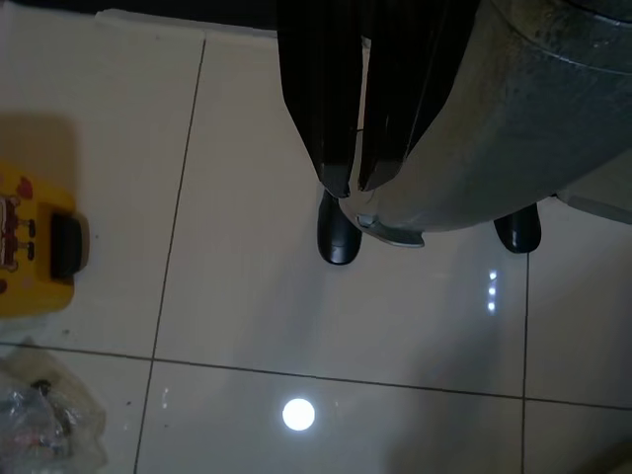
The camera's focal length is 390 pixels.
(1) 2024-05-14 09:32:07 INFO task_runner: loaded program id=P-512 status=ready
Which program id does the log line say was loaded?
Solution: The log line says program P-512 was loaded.
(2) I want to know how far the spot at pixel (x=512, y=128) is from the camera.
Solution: 10.9 cm.
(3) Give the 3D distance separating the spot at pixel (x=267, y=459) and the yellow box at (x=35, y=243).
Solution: 45.1 cm.
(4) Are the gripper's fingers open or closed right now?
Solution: The gripper looks nearly closed, with its two black fingertips almost touching.
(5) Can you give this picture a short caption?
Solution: Robot gripper above a shiny tiled floor
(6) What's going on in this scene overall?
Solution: The camera looks down past black gripper fingers and a large grey rounded body toward a glossy, light tiled floor. A yellow object with cartoon-like decoration sits at the left edge, with clear crumpled plastic below it. The scene is dim, and bright lights are reflected in the tiles.
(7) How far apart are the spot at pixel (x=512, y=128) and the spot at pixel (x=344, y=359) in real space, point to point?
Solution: 55.2 cm.
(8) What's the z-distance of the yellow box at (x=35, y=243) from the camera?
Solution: 50.7 cm.
